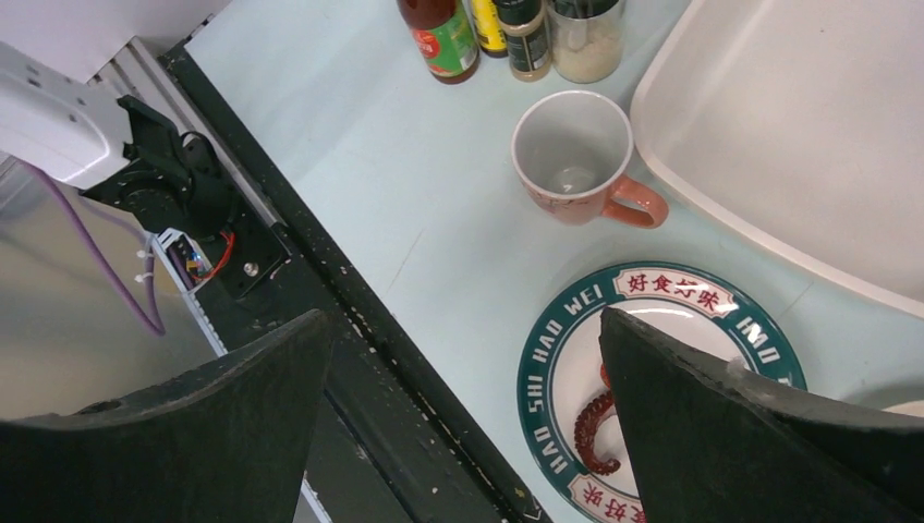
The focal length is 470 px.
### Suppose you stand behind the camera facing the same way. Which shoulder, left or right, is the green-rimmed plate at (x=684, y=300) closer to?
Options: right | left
right

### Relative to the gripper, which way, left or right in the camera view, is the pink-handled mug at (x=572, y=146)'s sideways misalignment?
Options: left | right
right

